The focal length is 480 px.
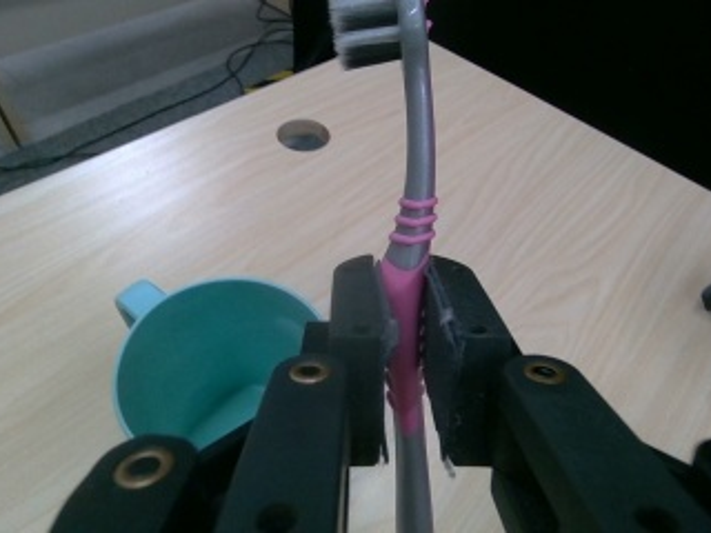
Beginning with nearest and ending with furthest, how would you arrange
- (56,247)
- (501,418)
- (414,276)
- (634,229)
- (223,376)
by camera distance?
(501,418), (414,276), (223,376), (56,247), (634,229)

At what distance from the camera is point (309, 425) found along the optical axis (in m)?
0.06

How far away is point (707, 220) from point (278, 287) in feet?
1.38

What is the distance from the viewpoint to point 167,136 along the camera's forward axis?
431 mm

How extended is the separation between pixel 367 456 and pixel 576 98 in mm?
847

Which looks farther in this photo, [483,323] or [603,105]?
[603,105]

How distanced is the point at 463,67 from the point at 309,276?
0.36 metres

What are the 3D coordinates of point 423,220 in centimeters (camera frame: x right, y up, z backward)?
(1.3, 0.9, -9.7)

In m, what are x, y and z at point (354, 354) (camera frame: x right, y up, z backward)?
(0.000, -0.014, -0.077)

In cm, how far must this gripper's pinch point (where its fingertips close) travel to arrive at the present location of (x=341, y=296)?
2.7

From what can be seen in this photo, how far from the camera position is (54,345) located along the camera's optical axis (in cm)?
29.6

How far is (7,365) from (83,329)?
44mm

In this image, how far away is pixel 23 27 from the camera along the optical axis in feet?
3.98

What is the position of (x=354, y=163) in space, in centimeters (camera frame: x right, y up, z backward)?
(-0.1, 9.3, -43.4)

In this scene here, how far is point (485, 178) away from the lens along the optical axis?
1.439 ft

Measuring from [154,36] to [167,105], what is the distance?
1.125 feet

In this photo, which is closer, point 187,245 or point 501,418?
point 501,418

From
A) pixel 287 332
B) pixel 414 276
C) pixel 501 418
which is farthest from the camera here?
pixel 287 332

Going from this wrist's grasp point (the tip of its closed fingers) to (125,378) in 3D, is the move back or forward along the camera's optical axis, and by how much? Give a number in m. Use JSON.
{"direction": "forward", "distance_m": 0.077}

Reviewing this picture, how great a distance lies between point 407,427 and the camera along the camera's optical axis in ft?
0.34

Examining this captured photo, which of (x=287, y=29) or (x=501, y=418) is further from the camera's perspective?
(x=287, y=29)

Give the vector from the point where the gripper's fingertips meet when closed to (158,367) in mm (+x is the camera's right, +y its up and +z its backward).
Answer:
(-98, -38, -103)

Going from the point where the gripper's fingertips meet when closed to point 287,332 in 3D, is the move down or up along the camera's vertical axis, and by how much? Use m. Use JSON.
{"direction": "down", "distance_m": 0.024}

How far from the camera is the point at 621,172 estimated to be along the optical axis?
0.47 meters

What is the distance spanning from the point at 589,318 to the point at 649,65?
53.1 centimetres

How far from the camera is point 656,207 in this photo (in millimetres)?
439

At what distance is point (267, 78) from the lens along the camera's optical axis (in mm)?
1810
